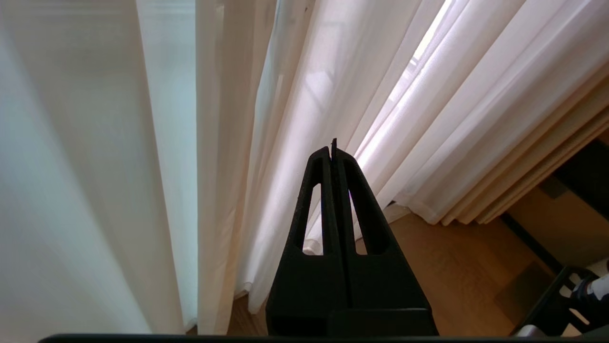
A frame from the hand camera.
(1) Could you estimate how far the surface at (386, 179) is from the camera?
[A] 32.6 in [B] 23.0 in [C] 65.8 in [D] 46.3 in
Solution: A
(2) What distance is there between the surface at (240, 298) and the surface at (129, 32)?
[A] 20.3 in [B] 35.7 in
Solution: B
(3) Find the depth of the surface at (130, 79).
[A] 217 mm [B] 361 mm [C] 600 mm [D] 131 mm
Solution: B
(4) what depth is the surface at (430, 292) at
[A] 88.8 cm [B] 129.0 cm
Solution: B
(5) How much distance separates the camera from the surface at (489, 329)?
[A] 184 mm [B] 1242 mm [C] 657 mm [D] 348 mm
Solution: B
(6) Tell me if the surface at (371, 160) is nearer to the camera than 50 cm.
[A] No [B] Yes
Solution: A
